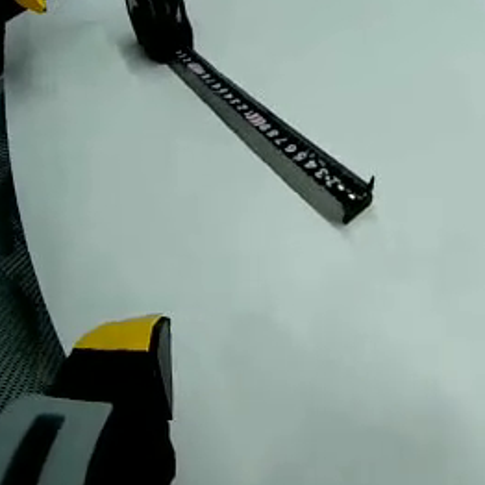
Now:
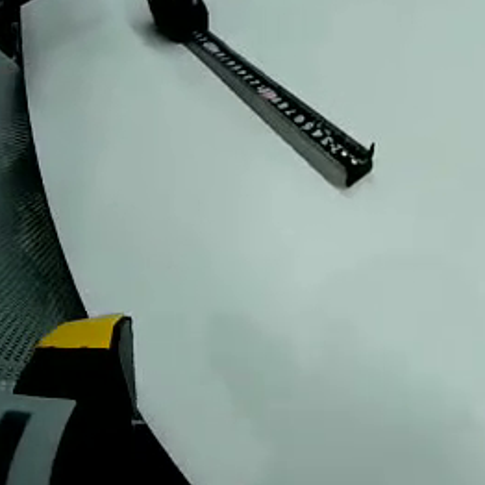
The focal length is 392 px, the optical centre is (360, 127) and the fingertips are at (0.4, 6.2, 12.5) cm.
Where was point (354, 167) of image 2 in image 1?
[352, 202]
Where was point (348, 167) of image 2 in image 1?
[346, 202]
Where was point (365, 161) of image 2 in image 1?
[364, 196]
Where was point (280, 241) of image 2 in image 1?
[272, 286]
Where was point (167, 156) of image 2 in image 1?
[149, 190]
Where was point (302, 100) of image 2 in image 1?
[293, 128]
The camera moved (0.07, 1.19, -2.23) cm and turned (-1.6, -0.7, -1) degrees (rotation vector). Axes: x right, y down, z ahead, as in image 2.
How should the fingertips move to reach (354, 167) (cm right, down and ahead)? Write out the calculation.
Same point in image 1: (352, 202)
Lens distortion: small
Without the rotation = (352, 202) rotated by (1.6, 0.7, 1) degrees = (356, 191)
Disparity in y = 191 - 167 = 24 px
Pixels from centre = 191 - 127 = 64 px
Depth = (focal length * move down - pixels from centre * move ahead) / disparity = (392 * 1.19 - 64 * (-2.23)) / 24 = (466.48 - (-142.72)) / 24 = 609.2 / 24 = 25.4 cm
Right of the camera = (x - centre x) * depth / focal length = (354 - 360) * 25.4 / 392 = -0.4 cm
Down from the camera = (y - centre y) * depth / focal length = (167 - 127) * 25.4 / 392 = 2.6 cm
From the fingertips = (right, down, depth) - fingertips = (-0.4, 2.6, 25.4) - (0.4, 6.2, 12.5) = (-0.8, -3.6, 12.9) cm
Between the fingers? no
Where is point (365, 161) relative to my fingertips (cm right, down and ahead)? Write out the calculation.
Same point in image 1: (364, 196)
Lens distortion: small
Without the rotation = (364, 196) rotated by (1.6, 0.7, 1) degrees = (368, 185)
Disparity in y = 185 - 161 = 24 px
Pixels from centre = 185 - 127 = 58 px
Depth = (focal length * move down - pixels from centre * move ahead) / disparity = (392 * 1.19 - 58 * (-2.23)) / 24 = (466.48 - (-129.34)) / 24 = 595.82 / 24 = 24.8 cm
Right of the camera = (x - centre x) * depth / focal length = (365 - 360) * 24.8 / 392 = 0.3 cm
Down from the camera = (y - centre y) * depth / focal length = (161 - 127) * 24.8 / 392 = 2.2 cm
From the fingertips = (right, down, depth) - fingertips = (0.3, 2.2, 24.8) - (0.4, 6.2, 12.5) = (-0.1, -4.0, 12.3) cm
Between the fingers? no
